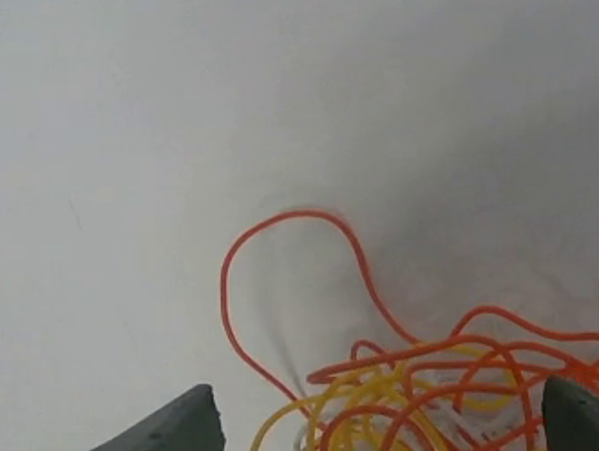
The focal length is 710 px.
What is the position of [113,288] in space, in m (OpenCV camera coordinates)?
(-0.068, 0.024, 0.269)

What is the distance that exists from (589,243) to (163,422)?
0.114m

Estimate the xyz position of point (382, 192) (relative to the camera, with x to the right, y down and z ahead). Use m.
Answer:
(0.024, -0.009, 0.205)

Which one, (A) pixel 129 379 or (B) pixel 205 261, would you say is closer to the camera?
(B) pixel 205 261

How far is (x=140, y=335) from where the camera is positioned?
0.264m

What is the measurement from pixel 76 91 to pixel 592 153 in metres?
0.181

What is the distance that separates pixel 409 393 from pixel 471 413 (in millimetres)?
18

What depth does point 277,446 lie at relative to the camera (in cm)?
23.4

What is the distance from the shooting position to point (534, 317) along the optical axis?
0.183 m

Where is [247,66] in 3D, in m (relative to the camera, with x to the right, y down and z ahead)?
(-0.015, -0.048, 0.226)

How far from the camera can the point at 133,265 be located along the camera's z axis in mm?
262

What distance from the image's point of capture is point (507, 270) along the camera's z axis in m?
0.186

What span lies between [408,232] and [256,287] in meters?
0.058

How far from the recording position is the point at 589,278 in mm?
174

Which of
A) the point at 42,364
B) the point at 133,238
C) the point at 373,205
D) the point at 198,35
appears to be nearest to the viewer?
the point at 373,205

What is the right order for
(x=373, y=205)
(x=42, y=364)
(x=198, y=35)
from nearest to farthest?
1. (x=373, y=205)
2. (x=198, y=35)
3. (x=42, y=364)

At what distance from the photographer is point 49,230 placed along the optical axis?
284mm

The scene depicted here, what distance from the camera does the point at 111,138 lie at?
0.261 metres

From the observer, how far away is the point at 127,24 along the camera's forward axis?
25.1 cm

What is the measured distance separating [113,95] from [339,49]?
9.0 centimetres

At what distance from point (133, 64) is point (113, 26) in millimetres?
15

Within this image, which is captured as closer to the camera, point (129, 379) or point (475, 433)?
point (475, 433)
